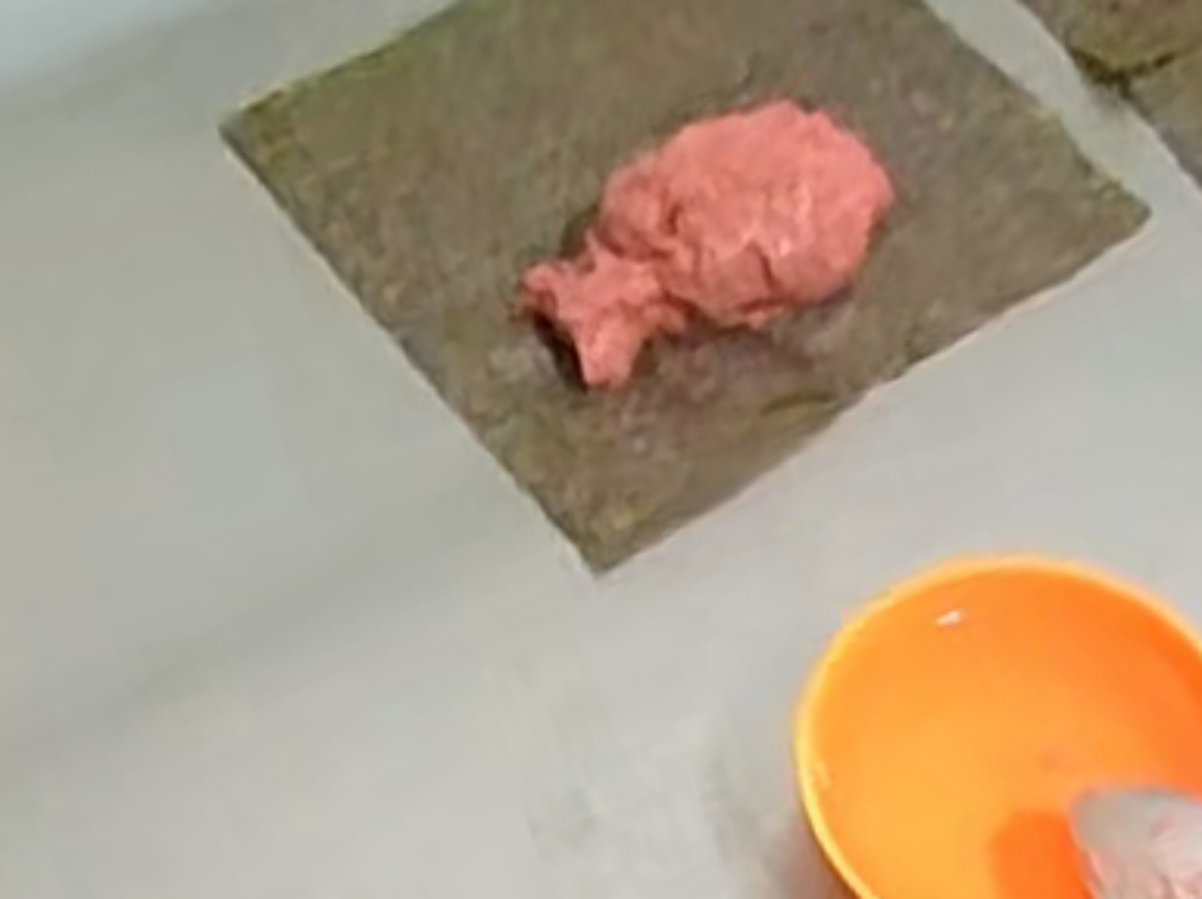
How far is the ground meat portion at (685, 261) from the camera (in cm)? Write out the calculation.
Endpoints: (523, 308), (880, 162)
Real size ≈ 10.7 cm
Size in pixels = √((880 - 523)² + (308 - 162)²) = 386 px
Focal length ≈ 2230 px
Depth = focal length × real size / size in pixels = 2230 × 10.7 / 386 = 61.8 cm
